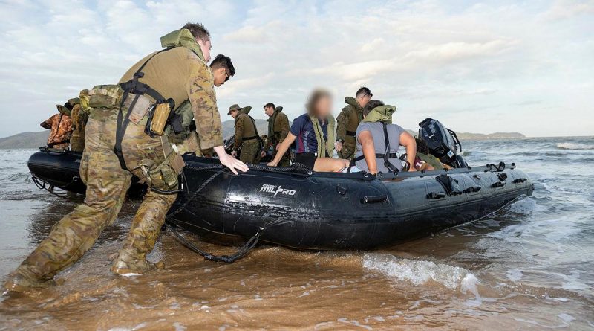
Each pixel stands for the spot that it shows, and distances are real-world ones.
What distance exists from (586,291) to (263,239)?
253cm

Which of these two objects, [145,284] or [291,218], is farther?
[291,218]

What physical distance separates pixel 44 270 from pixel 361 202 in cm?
247

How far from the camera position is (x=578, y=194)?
890 centimetres

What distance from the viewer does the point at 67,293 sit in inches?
105

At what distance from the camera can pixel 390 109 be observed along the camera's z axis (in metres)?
4.74

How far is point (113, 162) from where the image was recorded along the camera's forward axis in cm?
295

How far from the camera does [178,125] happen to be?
3.14 meters

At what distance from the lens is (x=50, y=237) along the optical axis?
2.77m

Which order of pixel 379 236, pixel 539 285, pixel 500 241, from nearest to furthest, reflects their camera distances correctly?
pixel 539 285
pixel 379 236
pixel 500 241

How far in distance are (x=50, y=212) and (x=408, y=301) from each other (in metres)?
5.87

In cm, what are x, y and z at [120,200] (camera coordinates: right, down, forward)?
(-130, 26, 307)

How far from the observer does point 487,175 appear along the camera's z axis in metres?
6.16

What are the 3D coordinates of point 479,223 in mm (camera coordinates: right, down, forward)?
(2670, 848, 6113)

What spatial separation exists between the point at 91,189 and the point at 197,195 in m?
0.87

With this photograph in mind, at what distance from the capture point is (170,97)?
3.07 metres

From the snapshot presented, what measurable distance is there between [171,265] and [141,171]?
0.95 meters

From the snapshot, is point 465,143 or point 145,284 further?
point 465,143

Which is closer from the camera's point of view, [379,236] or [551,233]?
[379,236]

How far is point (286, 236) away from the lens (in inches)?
139

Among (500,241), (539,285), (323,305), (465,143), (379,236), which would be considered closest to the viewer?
(323,305)

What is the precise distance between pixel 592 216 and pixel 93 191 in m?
6.85

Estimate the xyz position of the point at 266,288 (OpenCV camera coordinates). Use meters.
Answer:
(-0.21, 0.85, 2.87)
